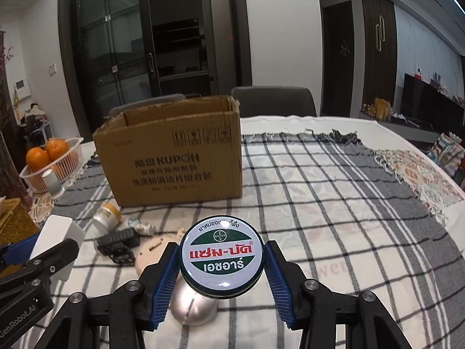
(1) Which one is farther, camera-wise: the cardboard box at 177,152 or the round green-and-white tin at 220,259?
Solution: the cardboard box
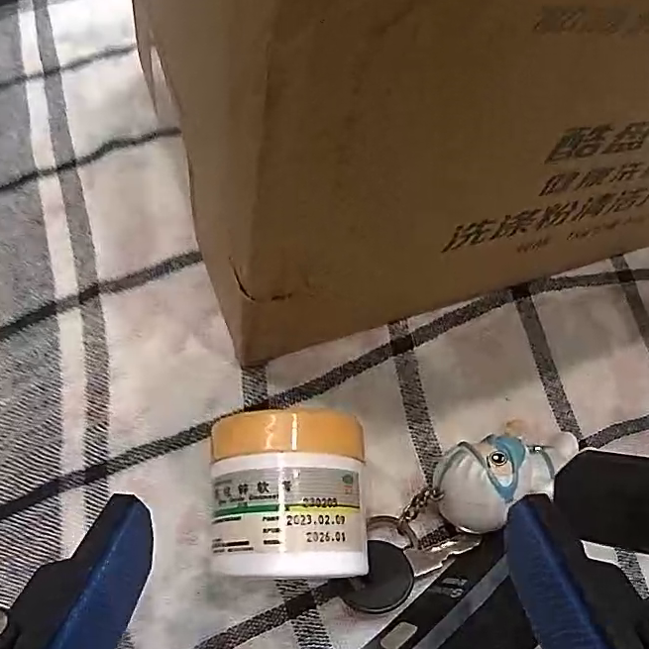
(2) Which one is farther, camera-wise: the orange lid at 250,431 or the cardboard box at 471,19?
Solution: the orange lid
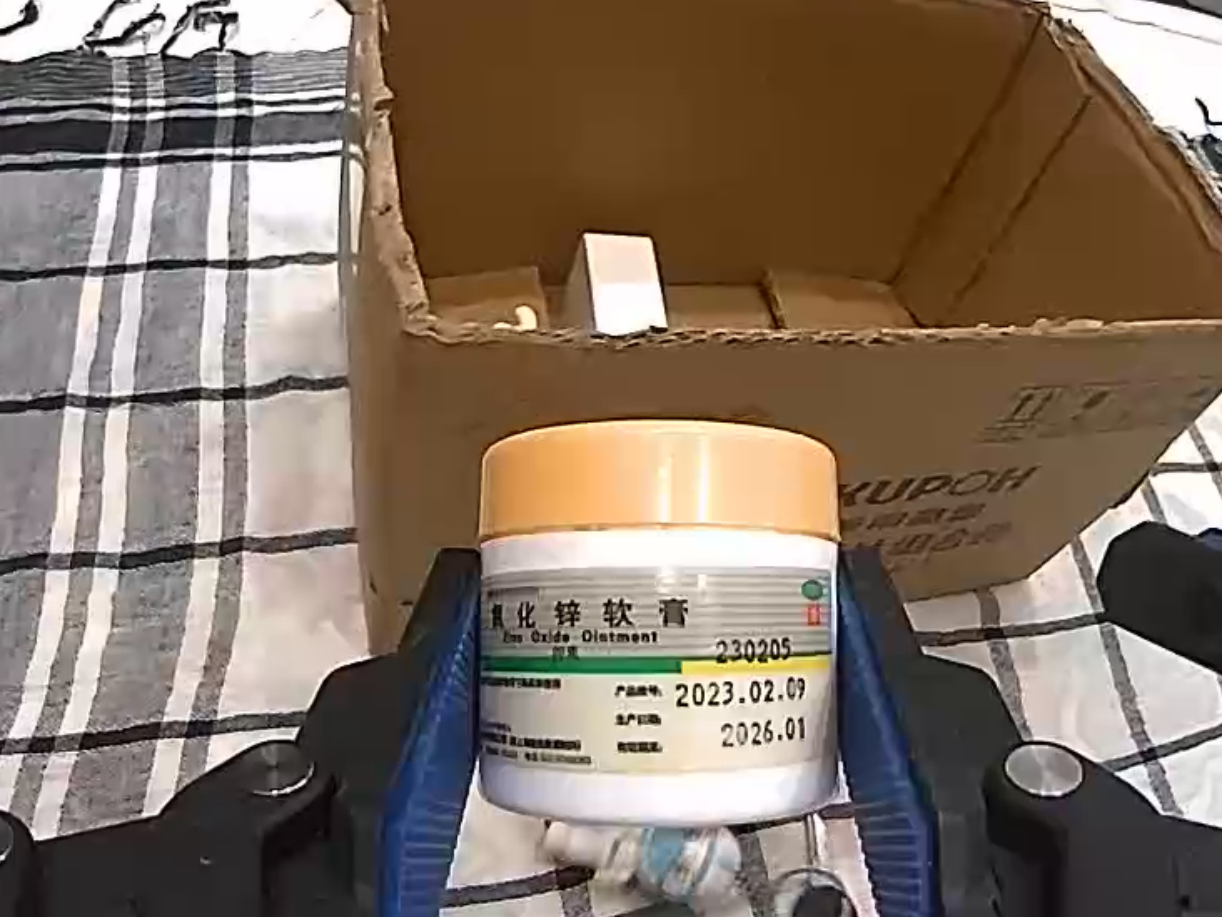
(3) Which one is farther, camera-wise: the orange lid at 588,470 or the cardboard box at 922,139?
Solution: the cardboard box
